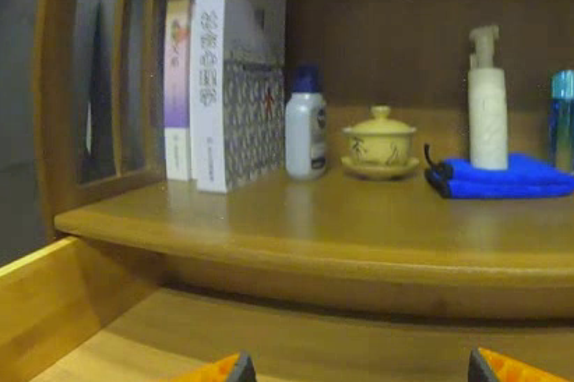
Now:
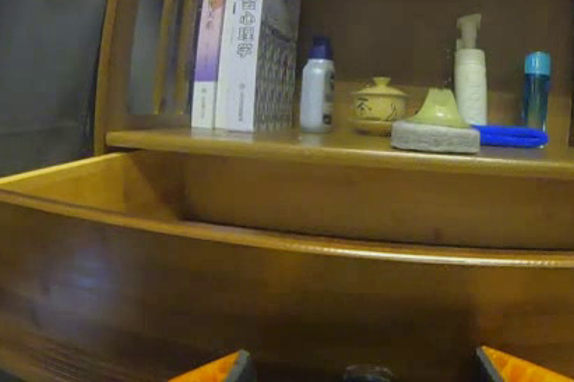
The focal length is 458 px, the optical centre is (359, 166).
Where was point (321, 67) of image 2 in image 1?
[307, 103]
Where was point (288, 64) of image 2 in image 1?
[272, 98]
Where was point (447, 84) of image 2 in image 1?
[461, 109]
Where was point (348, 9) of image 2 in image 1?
[342, 22]
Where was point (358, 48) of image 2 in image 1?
[357, 66]
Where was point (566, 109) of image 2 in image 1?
out of view
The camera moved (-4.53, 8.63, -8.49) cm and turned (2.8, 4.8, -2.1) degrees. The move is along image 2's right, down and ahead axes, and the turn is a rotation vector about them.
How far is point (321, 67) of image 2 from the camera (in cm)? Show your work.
Match in image 1: (307, 103)
Lens distortion: too large to triangulate
Depth by eye ≈ 55.0 cm
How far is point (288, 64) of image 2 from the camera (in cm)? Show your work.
Match in image 1: (272, 98)
Lens distortion: too large to triangulate
Depth by eye ≈ 60.6 cm
